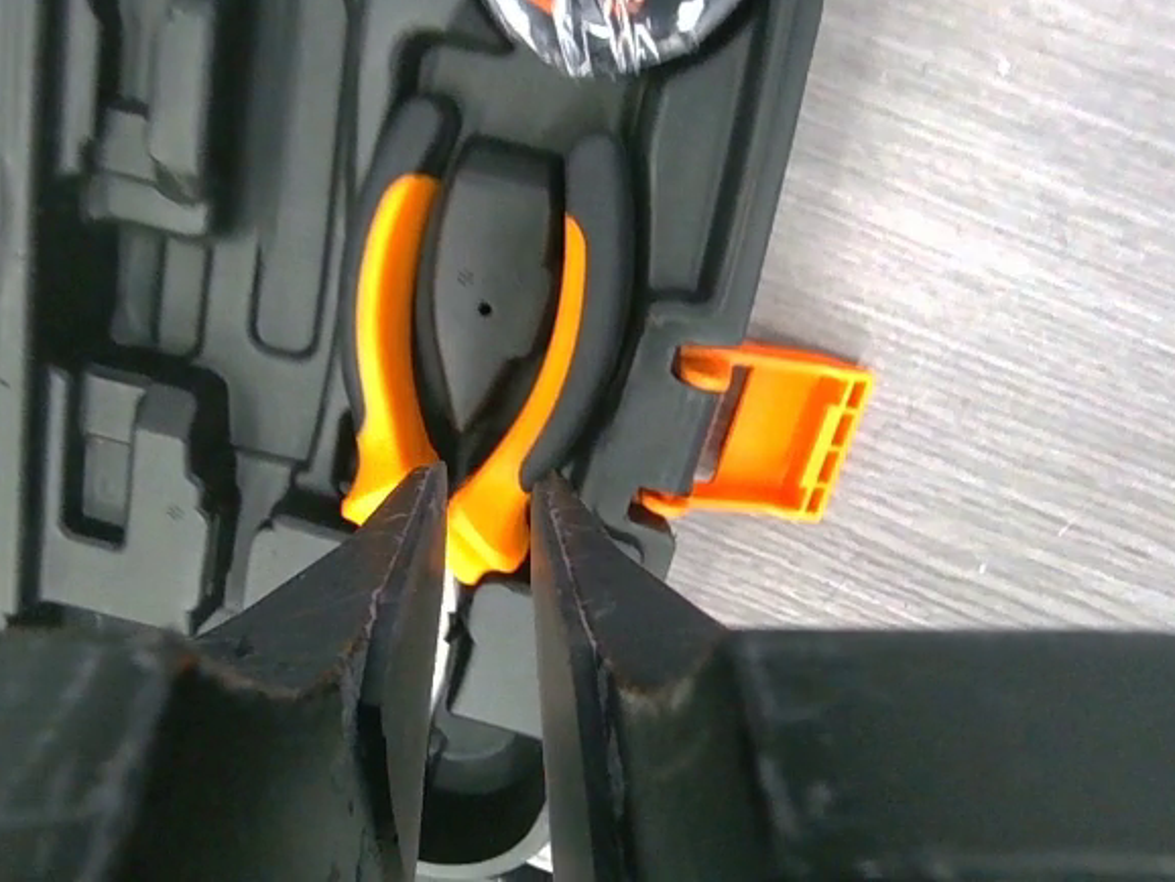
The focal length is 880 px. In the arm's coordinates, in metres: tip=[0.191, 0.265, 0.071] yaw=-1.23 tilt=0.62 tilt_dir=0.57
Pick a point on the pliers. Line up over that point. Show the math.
Pliers: at (385, 334)
Going straight down, the gripper lands at: (511, 440)
Error right in the picture: about -0.027 m
Error up in the picture: about 0.020 m
Picture right, in the arm's axes = (cos(yaw), sin(yaw)) = (cos(-1.23), sin(-1.23)) = (0.334, -0.942)
Picture up, in the arm's axes = (-sin(yaw), cos(yaw)) = (0.942, 0.334)
Move = error right * picture right + error up * picture up = -0.027 * (0.334, -0.942) + 0.020 * (0.942, 0.334) = (0.010, 0.032) m
Goal = tip + move = (0.191, 0.265) + (0.010, 0.032) = (0.201, 0.297) m
Distance to move = sqrt(0.010^2 + 0.032^2) = 0.034 m
Lined up before moving (within 0.02 m)? 0.034 >= 0.02, so no
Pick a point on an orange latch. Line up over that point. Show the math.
Orange latch: at (775, 431)
Going straight down, the gripper lands at: (511, 440)
Error right in the picture: about 0.056 m
Error up in the picture: about -0.004 m
Picture right, in the arm's axes = (cos(yaw), sin(yaw)) = (cos(-1.23), sin(-1.23)) = (0.334, -0.942)
Picture up, in the arm's axes = (-sin(yaw), cos(yaw)) = (0.942, 0.334)
Move = error right * picture right + error up * picture up = 0.056 * (0.334, -0.942) + (-0.004) * (0.942, 0.334) = (0.015, -0.054) m
Goal = tip + move = (0.191, 0.265) + (0.015, -0.054) = (0.206, 0.211) m
Distance to move = sqrt(0.015^2 + (-0.054)^2) = 0.056 m
Lined up before moving (within 0.02 m)? 0.056 >= 0.02, so no
